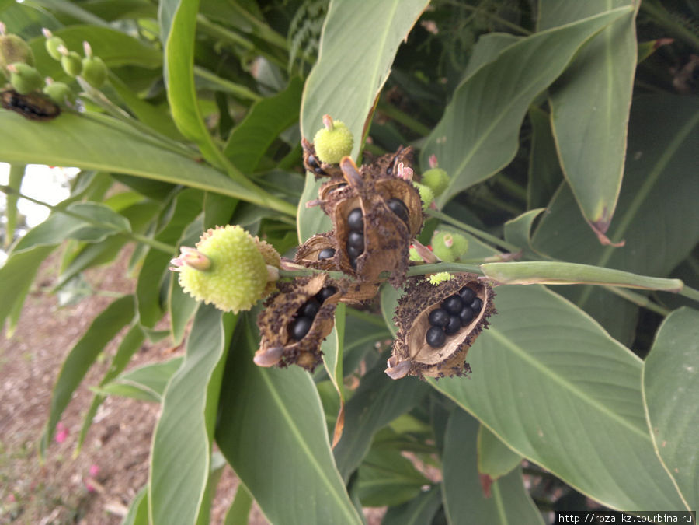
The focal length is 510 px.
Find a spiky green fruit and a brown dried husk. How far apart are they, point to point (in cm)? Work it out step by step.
Spiky green fruit: at (225, 269), depth ≈ 12.1 cm
Brown dried husk: at (376, 222), depth ≈ 12.5 cm
Offset across the image ≈ 3.8 cm
Depth offset = 12.5 − 12.1 = 0.4 cm
Straight-line distance = √(offset across the image² + depth offset²) = √(3.8² + 0.4²) = 3.8 cm
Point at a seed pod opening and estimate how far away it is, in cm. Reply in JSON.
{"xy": [439, 326], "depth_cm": 14.2}
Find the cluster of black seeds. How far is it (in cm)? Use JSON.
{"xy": [452, 316], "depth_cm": 14.2}
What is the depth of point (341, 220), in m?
0.131
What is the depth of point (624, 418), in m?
0.212
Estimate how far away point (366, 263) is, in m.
0.127
